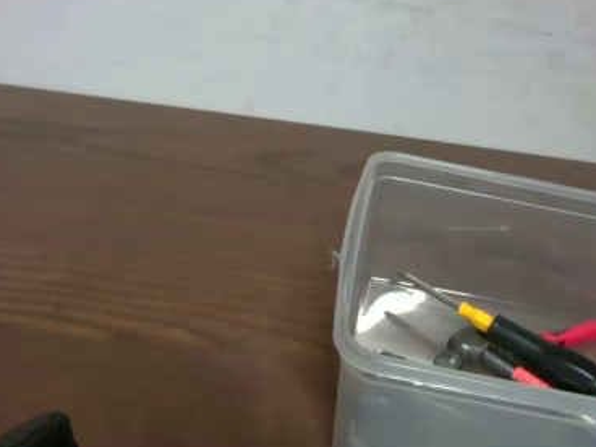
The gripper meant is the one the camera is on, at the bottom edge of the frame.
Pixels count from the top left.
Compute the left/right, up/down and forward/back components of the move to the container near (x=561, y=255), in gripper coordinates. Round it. It's 14 centimeters to the right, 10 centimeters down and 26 centimeters forward.
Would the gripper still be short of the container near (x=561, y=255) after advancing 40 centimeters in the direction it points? No
